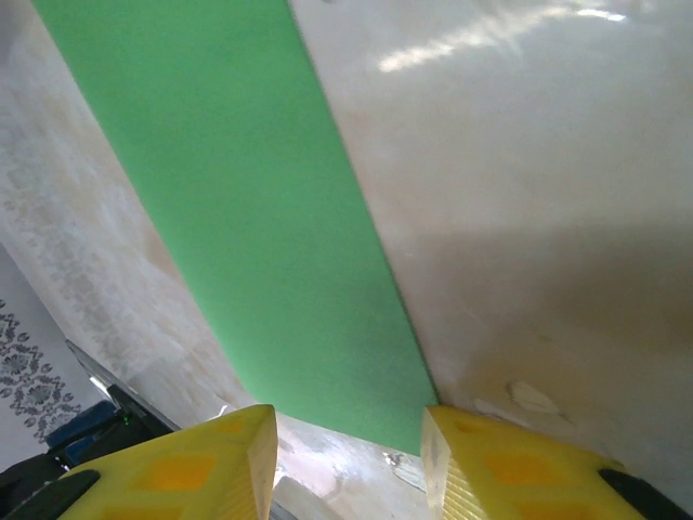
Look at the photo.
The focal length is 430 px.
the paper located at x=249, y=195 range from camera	0.098 m
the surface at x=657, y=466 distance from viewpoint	0.062 m
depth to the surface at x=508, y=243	0.060 m
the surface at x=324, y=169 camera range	0.078 m
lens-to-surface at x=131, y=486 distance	0.061 m
